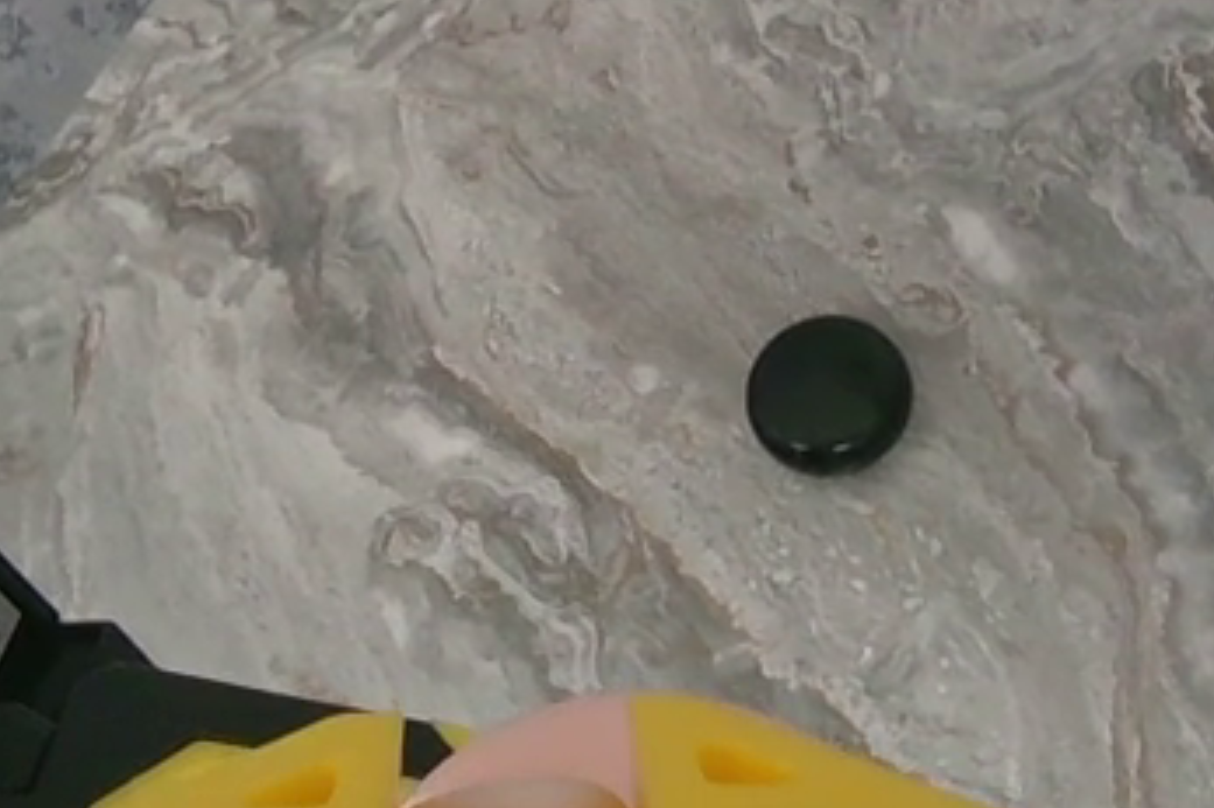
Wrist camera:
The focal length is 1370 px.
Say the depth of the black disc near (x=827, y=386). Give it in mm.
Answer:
~400 mm
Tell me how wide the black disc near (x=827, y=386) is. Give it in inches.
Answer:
~1.9 in
